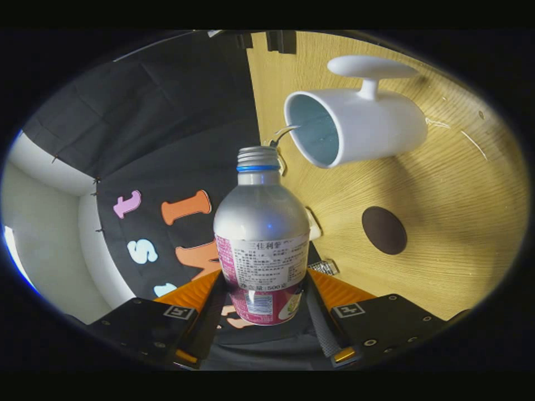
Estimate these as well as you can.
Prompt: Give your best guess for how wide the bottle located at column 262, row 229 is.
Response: Approx. 59 millimetres.

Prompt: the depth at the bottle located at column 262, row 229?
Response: Approx. 99 millimetres.

